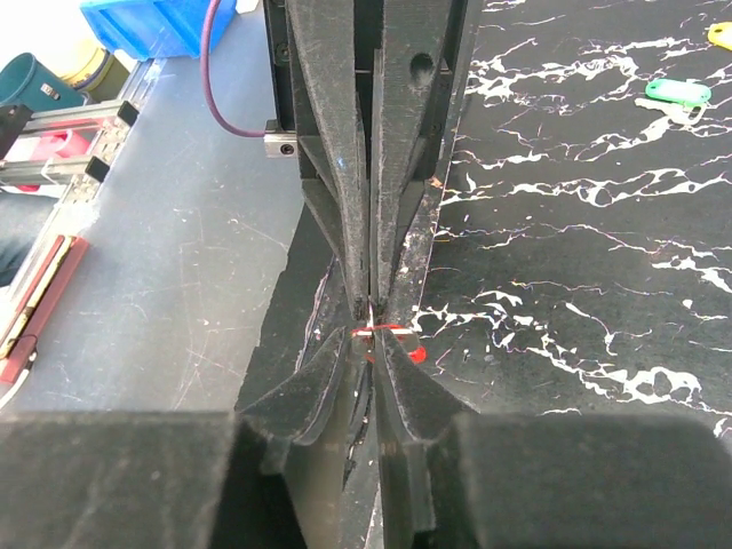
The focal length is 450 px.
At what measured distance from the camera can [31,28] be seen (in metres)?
1.86

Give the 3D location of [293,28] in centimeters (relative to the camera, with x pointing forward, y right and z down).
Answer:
(13.8, -2.3, -7.8)

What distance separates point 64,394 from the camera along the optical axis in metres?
0.51

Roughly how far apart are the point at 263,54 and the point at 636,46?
0.48 metres

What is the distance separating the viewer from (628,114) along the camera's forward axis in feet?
1.29

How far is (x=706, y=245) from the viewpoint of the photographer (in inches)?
12.78

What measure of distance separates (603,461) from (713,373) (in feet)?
1.11

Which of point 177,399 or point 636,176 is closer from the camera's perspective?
point 636,176

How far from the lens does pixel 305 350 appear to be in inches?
16.33

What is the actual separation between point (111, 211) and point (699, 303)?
0.69 m

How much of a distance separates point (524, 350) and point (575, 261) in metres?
0.08

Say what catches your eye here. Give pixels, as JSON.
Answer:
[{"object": "small red key", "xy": [410, 350]}]

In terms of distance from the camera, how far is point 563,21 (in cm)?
46.5

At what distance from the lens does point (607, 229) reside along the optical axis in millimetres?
357

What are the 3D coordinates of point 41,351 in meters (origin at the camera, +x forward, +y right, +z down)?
(0.561, -0.411, 0.092)

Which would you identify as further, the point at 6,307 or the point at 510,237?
the point at 6,307

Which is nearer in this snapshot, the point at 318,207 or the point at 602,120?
the point at 318,207

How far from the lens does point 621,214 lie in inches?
14.08
